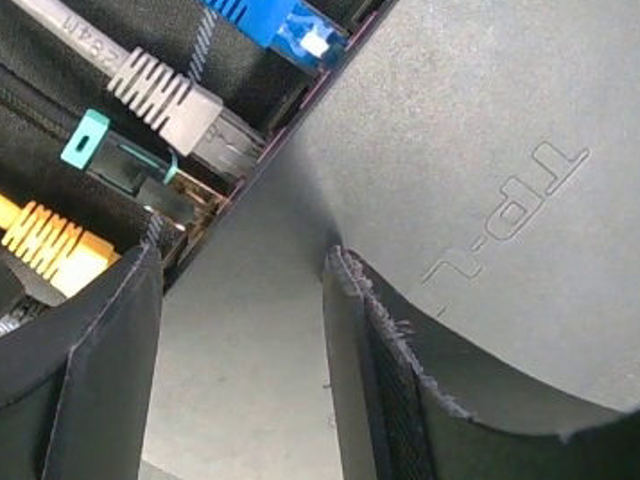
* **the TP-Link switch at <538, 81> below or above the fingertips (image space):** above
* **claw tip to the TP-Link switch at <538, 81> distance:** 0.072 m
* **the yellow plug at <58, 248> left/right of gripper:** left
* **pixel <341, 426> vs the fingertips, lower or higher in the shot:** lower
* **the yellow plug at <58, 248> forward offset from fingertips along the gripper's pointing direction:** 0.007 m
